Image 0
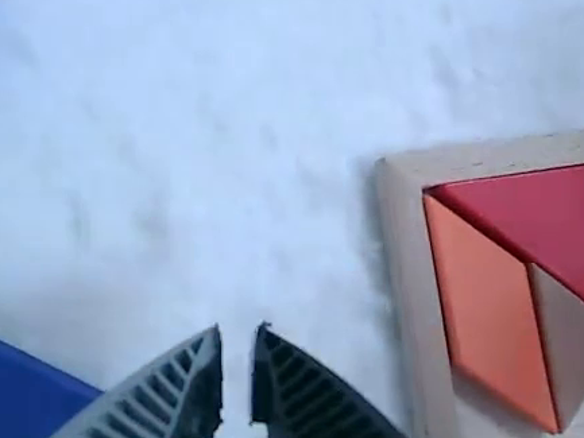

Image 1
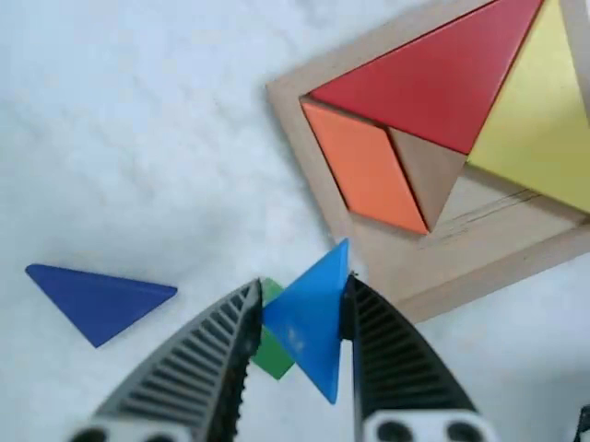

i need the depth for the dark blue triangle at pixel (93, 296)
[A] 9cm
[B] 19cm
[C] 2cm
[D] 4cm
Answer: [B]
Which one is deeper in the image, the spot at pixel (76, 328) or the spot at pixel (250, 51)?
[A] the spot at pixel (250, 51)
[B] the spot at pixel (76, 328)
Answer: [B]
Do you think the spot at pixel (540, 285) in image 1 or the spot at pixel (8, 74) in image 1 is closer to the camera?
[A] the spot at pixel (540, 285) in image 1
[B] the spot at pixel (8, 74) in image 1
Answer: [B]
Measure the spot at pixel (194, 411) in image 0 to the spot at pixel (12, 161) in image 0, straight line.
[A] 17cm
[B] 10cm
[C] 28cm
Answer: [B]
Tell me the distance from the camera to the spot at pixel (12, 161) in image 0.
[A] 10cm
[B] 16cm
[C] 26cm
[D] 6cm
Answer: [B]
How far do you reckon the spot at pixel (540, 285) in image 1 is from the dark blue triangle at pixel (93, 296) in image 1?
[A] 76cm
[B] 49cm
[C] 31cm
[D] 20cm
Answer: [D]
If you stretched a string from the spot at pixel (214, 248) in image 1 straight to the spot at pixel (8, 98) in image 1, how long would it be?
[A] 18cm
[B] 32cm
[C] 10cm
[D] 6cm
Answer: [C]
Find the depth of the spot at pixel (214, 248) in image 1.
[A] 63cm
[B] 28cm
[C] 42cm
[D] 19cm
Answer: [D]
